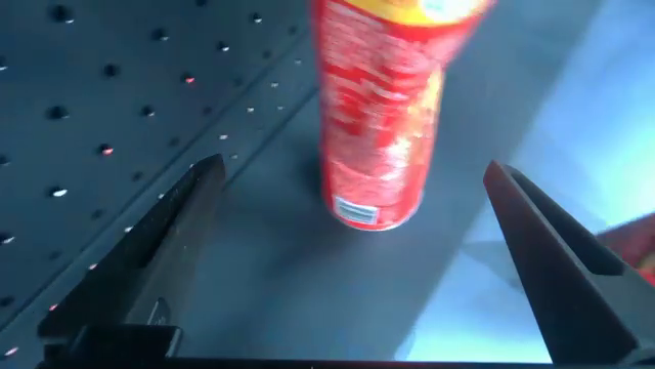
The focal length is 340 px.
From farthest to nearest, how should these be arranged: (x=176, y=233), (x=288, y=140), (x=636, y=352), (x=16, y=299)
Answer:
(x=288, y=140)
(x=16, y=299)
(x=176, y=233)
(x=636, y=352)

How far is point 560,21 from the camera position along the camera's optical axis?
1.012ft

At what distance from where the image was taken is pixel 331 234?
0.722 feet

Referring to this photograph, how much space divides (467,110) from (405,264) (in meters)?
0.14

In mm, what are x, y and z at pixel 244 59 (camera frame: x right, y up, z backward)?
(-46, 69, -182)

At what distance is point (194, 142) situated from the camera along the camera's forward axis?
0.18 metres

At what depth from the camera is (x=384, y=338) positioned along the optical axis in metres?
0.19

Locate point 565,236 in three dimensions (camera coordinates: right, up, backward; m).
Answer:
(0.063, -0.013, -0.088)

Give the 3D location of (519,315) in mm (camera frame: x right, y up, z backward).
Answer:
(112, -75, -196)

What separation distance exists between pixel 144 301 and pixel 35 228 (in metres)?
0.10

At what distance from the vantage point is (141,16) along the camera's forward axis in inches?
4.95

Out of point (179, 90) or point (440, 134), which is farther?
point (440, 134)

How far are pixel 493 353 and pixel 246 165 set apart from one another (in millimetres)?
193

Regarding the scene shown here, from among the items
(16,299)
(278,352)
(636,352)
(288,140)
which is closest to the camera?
(636,352)

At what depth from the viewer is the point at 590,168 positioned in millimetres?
239

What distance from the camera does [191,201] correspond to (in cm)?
9.9

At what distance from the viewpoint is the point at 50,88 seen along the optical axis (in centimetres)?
11.4

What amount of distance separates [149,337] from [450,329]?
0.577ft

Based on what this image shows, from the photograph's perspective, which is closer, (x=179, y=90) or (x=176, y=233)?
(x=176, y=233)

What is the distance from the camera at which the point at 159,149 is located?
166 millimetres

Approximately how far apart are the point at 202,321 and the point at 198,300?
1.2 cm
